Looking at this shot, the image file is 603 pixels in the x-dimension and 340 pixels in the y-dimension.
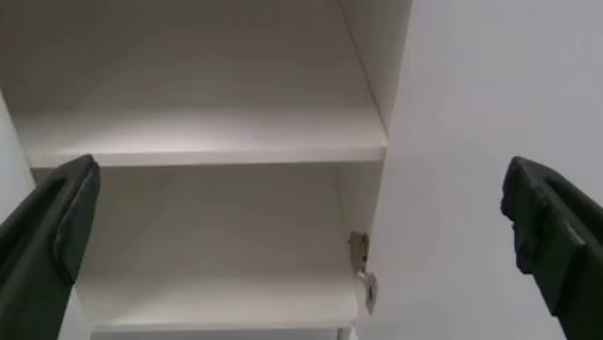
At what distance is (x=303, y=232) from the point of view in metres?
0.798

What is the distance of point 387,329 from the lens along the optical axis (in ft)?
1.921

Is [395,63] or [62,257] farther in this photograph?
[395,63]

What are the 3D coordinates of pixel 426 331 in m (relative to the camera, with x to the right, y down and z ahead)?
(0.112, 0.147, 0.481)

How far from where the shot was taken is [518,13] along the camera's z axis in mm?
310

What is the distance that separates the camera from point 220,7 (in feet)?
2.485

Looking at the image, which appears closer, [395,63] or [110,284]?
[395,63]

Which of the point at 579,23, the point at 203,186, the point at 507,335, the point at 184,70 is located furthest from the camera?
the point at 203,186

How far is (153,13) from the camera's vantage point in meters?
0.738

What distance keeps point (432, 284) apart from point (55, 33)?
57.1 cm

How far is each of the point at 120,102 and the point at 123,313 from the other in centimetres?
30.0

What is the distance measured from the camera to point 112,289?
0.724m

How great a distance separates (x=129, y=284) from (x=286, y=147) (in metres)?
0.355

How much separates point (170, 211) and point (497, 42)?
602 mm

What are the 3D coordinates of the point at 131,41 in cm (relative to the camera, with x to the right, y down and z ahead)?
(-22.2, -16.7, 67.8)

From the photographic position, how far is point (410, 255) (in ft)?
1.646

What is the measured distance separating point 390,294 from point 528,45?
32.9 cm

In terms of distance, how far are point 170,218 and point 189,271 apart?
104 mm

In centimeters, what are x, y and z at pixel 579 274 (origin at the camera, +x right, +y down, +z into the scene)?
(5.0, 1.9, 9.9)

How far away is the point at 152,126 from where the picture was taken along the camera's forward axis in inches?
21.49

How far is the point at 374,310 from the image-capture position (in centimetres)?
62.3

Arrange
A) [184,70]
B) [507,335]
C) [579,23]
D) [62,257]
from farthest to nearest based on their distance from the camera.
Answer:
[184,70], [507,335], [579,23], [62,257]

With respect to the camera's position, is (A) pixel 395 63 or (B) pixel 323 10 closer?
(A) pixel 395 63
